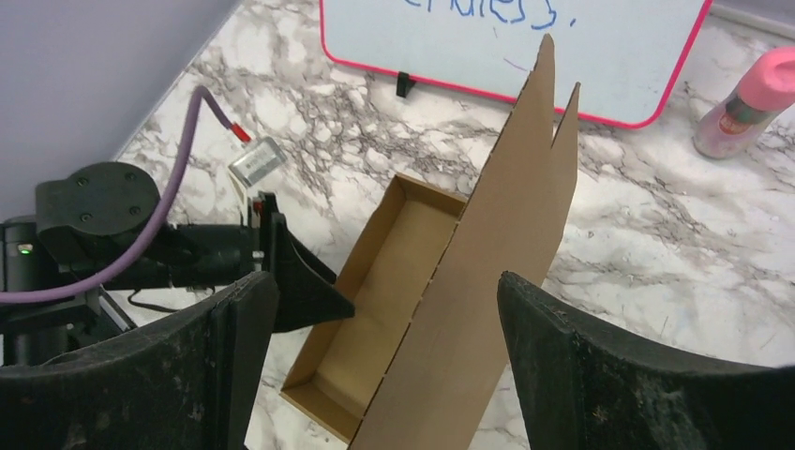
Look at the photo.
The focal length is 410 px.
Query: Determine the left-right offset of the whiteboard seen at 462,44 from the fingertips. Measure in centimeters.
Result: Best guess: 7.7 centimeters to the right.
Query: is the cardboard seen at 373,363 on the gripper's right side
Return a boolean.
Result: False
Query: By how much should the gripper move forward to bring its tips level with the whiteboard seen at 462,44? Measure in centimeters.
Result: 37.4 centimeters ahead.
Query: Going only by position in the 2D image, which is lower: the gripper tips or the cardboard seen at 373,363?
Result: In the 2D image, the cardboard seen at 373,363 appears lower than the gripper tips.
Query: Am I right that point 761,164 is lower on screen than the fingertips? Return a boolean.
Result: False.
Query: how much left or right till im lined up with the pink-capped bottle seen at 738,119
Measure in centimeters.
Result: 30.7 centimeters to the right, more or less.
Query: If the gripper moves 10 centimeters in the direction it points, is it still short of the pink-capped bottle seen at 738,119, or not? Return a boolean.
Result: True
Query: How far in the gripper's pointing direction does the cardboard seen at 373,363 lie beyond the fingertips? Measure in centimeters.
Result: 9.3 centimeters along the approach axis.
